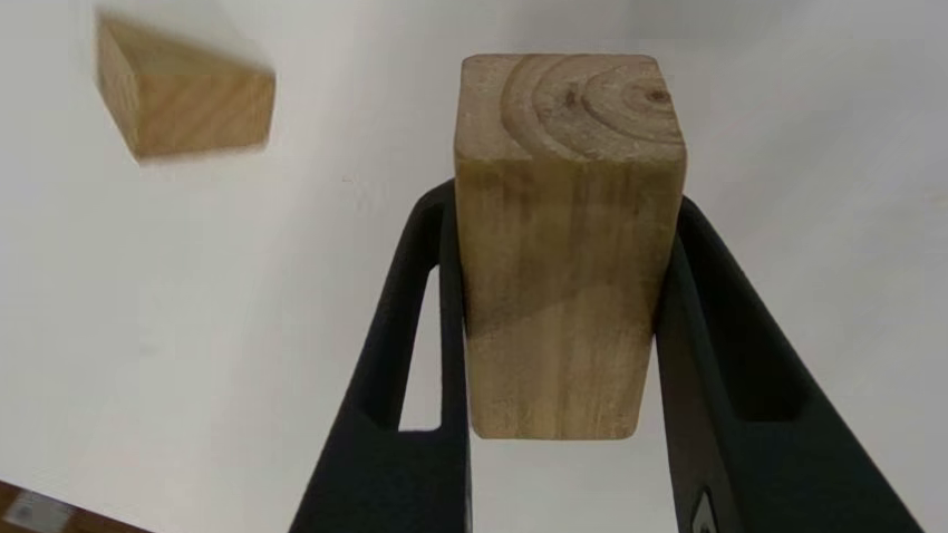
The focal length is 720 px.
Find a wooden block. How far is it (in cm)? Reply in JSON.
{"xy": [568, 127], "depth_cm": 9.2}
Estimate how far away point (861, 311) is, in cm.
22.1
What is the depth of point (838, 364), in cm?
23.5
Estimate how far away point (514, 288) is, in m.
0.100
